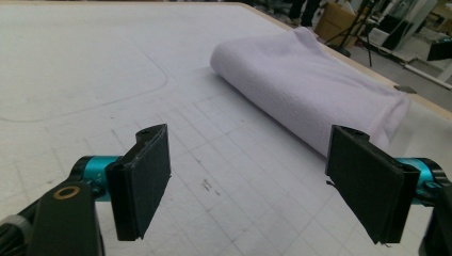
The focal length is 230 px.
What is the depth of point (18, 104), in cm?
17.5
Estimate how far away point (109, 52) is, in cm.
25.9
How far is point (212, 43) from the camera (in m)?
0.345
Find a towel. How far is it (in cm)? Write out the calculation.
Position in the image: (309, 90)
Edges: (236, 40), (389, 141)
Size in pixels = √((389 − 236)² + (141 − 40)²) = 183 px
True size ≈ 18.2 cm
Distance = focal length × true size ÷ size in pixels = 230 × 18.2 ÷ 183 = 22.9 cm
